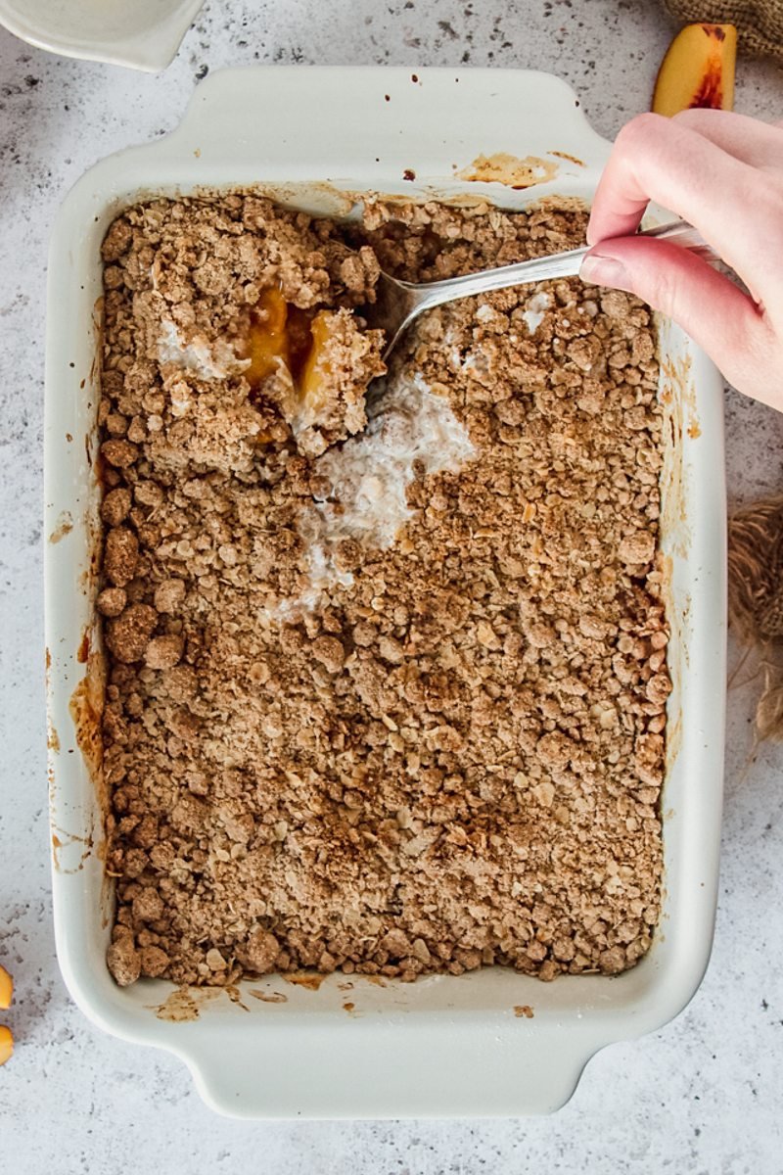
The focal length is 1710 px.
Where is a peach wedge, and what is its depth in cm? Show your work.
Location: (698, 70)
Endpoints: (667, 114), (729, 24)
Apparent span = sqrt((729 - 667)**2 + (114 - 24)**2) = 109 px
Actual span ~ 3.8 cm
Distance from the camera = focal length * actual span / apparent span = 1710 * 3.8 / 109 = 59.6 cm
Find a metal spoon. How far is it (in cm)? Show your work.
Location: (520, 274)
Endpoints: (362, 312), (696, 231)
Apparent span = sqrt((696 - 362)**2 + (312 - 231)**2) = 344 px
Actual span ~ 11.6 cm
Distance from the camera = focal length * actual span / apparent span = 1710 * 11.6 / 344 = 57.7 cm
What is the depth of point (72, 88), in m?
0.618
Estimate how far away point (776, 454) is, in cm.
62.5
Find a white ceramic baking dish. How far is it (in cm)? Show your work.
Location: (426, 1012)
Endpoints: (328, 75), (419, 1111)
Apparent span = sqrt((419 - 328)**2 + (1111 - 75)**2) = 1040 px
Actual span ~ 34.1 cm
Distance from the camera = focal length * actual span / apparent span = 1710 * 34.1 / 1040 = 56.1 cm
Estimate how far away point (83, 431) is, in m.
0.558
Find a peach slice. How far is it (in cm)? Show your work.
Location: (316, 369)
Endpoints: (310, 421), (322, 310)
Apparent span = sqrt((322 - 310)**2 + (421 - 310)**2) = 112 px
Actual span ~ 3.7 cm
Distance from the camera = focal length * actual span / apparent span = 1710 * 3.7 / 112 = 56.5 cm
